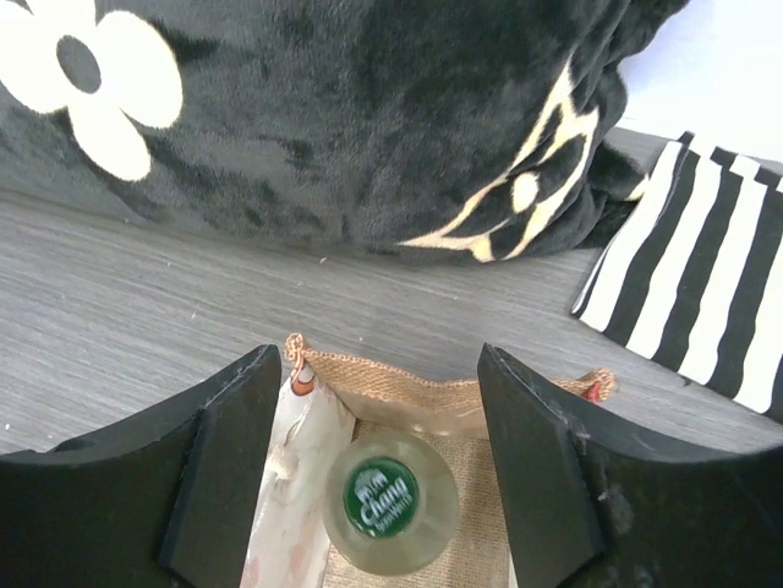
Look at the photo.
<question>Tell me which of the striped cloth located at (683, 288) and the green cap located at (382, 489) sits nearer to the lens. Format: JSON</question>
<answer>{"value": "green cap"}</answer>
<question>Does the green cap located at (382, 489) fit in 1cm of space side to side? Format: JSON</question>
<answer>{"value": false}</answer>
